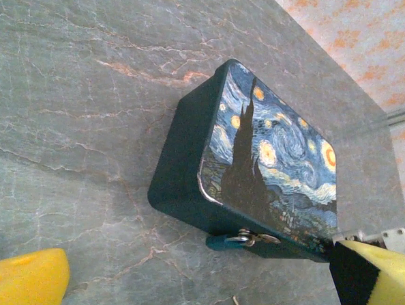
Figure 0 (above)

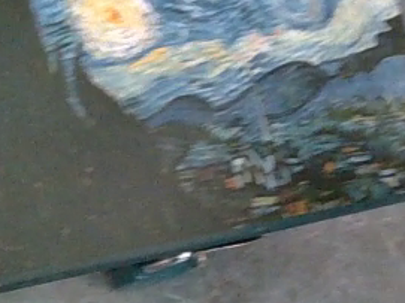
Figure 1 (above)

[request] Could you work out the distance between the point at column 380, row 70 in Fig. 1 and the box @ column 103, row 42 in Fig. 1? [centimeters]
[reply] 9.6
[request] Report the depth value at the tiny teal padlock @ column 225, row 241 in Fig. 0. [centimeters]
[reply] 23.6
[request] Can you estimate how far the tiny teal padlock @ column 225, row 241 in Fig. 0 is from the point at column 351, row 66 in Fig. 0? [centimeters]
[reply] 59.6
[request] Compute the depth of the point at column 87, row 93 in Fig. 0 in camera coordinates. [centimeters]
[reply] 21.7
